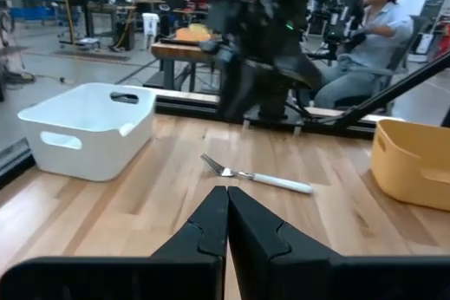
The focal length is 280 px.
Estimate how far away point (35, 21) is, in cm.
525.5
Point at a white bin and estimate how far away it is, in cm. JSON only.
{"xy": [67, 133], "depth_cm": 35.4}
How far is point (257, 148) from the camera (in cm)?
51.6
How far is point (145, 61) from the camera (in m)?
4.838
